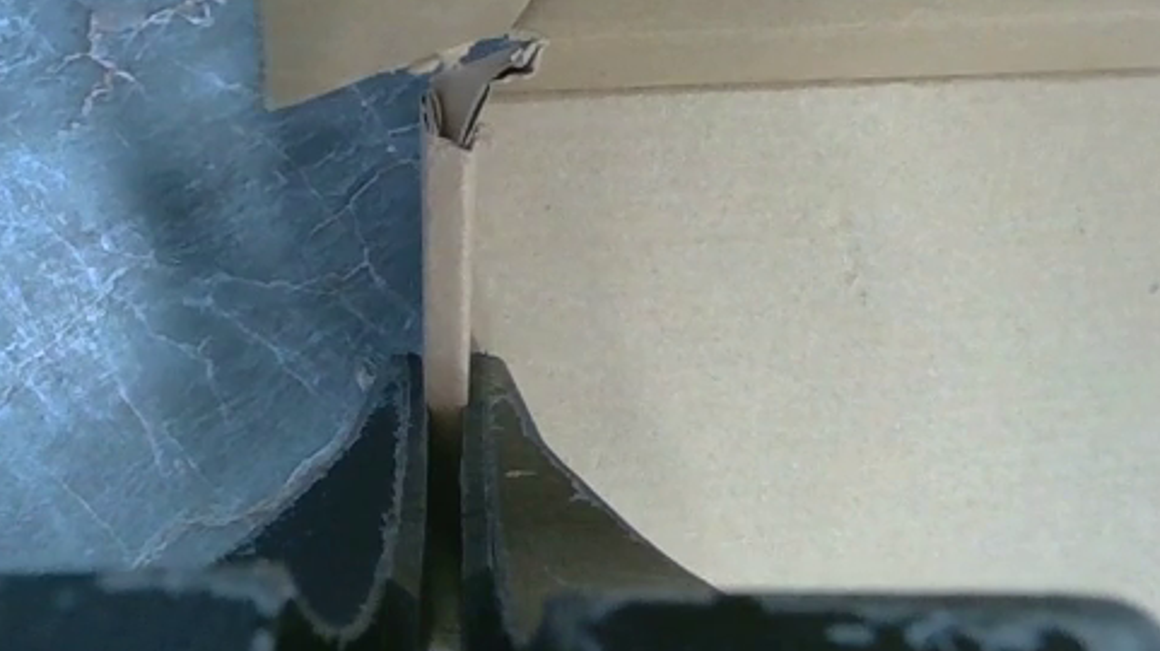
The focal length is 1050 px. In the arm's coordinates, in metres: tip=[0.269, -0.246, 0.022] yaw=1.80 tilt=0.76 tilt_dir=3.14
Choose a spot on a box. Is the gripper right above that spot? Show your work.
Box: at (961, 319)
Going straight down, the gripper lands at: (431, 358)
Offset right in the image: about 0.077 m
Offset up in the image: about 0.007 m
Image right, in the arm's axes = (cos(yaw), sin(yaw)) = (cos(1.80), sin(1.80)) = (-0.227, 0.974)
Image up, in the arm's axes = (-sin(yaw), cos(yaw)) = (-0.974, -0.227)
Move = offset right * image right + offset up * image up = 0.077 * (-0.227, 0.974) + 0.007 * (-0.974, -0.227) = (-0.024, 0.073) m
New position = tip + move = (0.269, -0.246) + (-0.024, 0.073) = (0.245, -0.173) m
Distance to move = sqrt((-0.024)^2 + 0.073^2) = 0.077 m
Lined up (within 0.02 m)? 0.077 >= 0.02, so no
